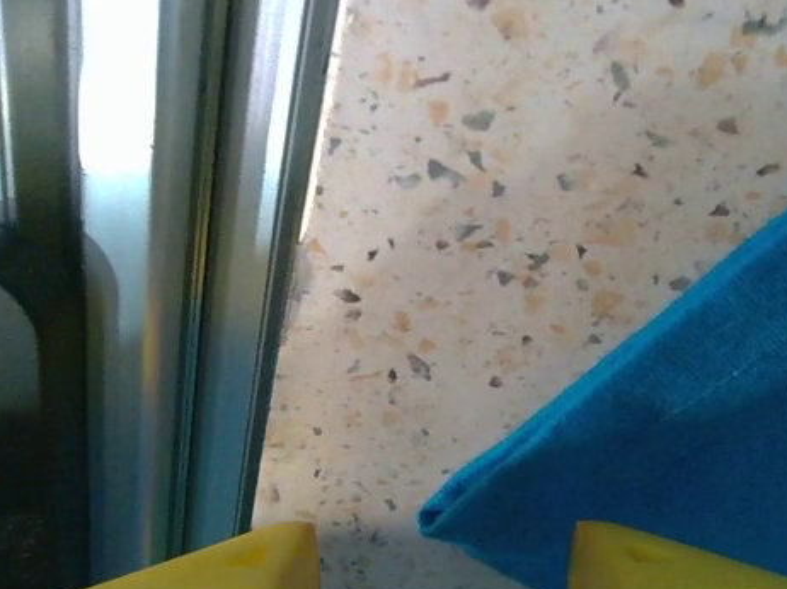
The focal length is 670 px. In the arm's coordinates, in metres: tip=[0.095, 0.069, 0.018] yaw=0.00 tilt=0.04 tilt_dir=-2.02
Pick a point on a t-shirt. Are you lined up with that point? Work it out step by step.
T-shirt: at (770, 419)
Where the gripper would land: (442, 512)
Error right in the image ≈ 0.046 m
Error up in the image ≈ 0.016 m
Image right, in the arm's axes = (cos(yaw), sin(yaw)) = (cos(0.00), sin(0.00)) = (1.000, 0.000)
Image up, in the arm's axes = (-sin(yaw), cos(yaw)) = (0.000, 1.000)
Move = error right · image right + error up · image up = 0.046 · (1.000, 0.000) + 0.016 · (0.000, 1.000) = (0.046, 0.016) m
Target = tip + move = (0.095, 0.069) + (0.046, 0.016) = (0.141, 0.085) m
Distance to move = √(0.046² + 0.016²) = 0.049 m
Lined up (within 0.02 m)? 0.049 ≥ 0.02, so no
